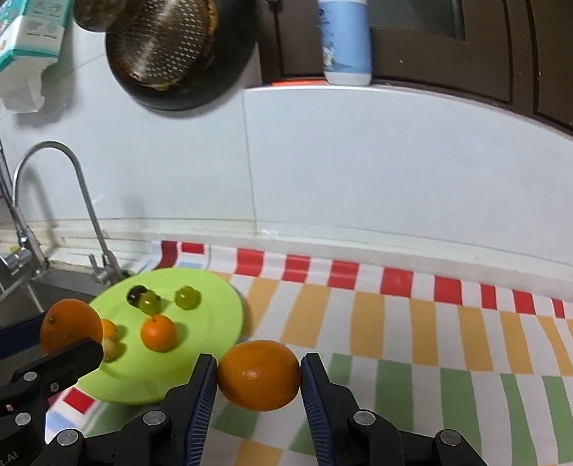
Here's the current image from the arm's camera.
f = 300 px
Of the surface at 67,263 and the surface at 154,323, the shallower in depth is the surface at 154,323.
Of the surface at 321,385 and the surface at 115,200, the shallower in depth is the surface at 321,385.
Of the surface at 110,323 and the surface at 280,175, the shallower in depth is the surface at 110,323.
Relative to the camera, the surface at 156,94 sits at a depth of 33 centimetres.
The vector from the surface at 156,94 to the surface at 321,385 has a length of 38 centimetres.
